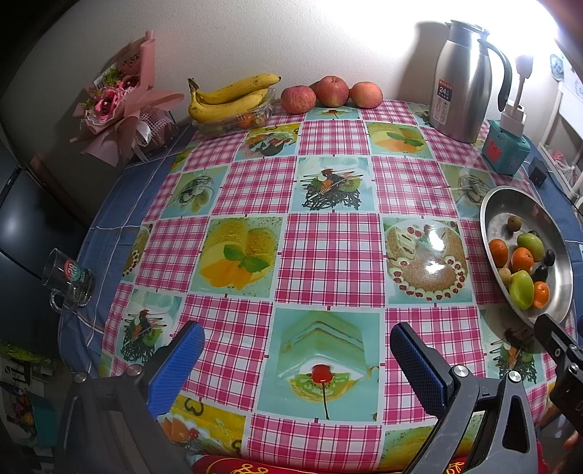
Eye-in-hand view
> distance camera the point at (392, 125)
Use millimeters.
363 mm
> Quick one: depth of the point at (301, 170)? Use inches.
13.3 in
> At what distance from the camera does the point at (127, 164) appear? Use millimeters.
514 mm
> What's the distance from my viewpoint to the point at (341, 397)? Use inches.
7.1 in
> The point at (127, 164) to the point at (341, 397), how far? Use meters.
0.786 m
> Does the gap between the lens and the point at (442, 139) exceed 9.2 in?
yes
